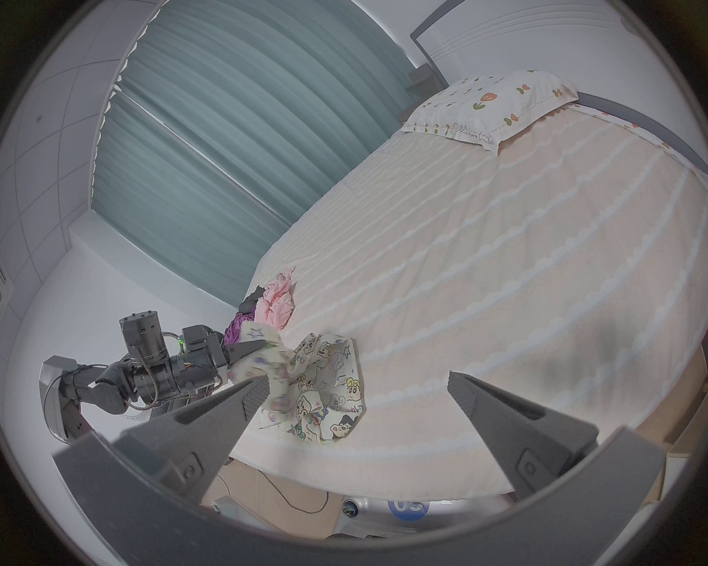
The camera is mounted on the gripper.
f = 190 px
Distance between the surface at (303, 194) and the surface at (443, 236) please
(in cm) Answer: 152.9 centimetres.
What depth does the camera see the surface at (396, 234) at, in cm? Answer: 44.7 centimetres.
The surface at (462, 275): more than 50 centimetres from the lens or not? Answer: No.
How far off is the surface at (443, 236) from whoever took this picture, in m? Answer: 0.340 metres.
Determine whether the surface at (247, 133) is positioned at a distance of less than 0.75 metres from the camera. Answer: No.
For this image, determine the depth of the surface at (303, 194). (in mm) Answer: 1555 millimetres.
